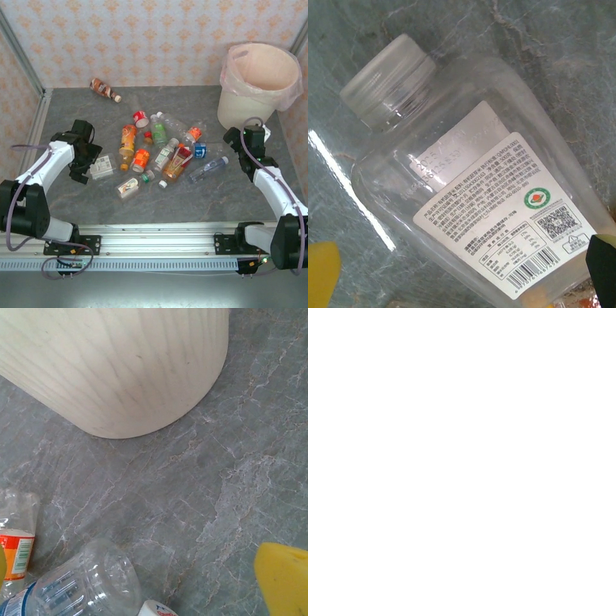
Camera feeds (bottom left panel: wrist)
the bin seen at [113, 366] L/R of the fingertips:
Left
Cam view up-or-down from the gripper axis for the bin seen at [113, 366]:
Up
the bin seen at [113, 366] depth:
6.7 in
